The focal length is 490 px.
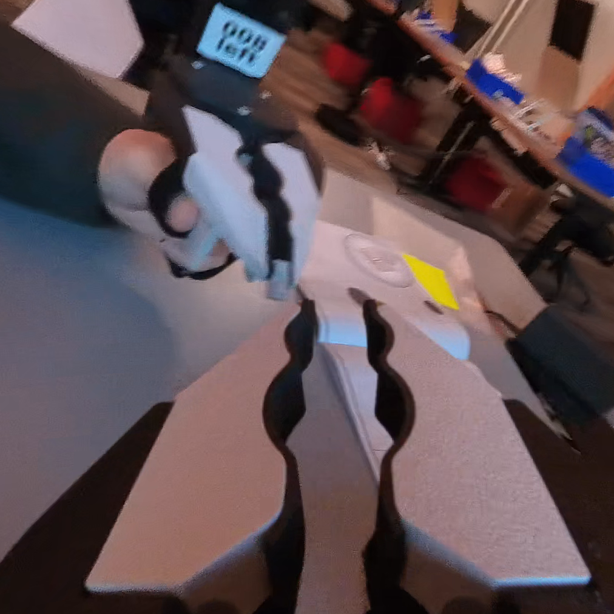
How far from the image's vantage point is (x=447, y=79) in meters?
3.096

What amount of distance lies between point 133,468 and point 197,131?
0.185 metres

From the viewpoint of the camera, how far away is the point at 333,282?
0.462m

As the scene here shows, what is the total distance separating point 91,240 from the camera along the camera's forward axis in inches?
13.90

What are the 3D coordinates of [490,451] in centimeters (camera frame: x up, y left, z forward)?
(-2.5, -3.2, 7.9)

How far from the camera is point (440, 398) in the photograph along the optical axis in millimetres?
92

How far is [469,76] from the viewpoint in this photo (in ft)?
8.869

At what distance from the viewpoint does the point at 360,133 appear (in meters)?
3.294

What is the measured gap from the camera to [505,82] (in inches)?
102.15

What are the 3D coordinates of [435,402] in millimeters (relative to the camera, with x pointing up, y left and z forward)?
(-19, -25, 91)

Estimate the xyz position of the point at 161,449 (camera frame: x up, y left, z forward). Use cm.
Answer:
(-2.5, 2.4, 8.5)

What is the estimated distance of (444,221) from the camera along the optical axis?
0.764 m

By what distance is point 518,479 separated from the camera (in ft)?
0.241
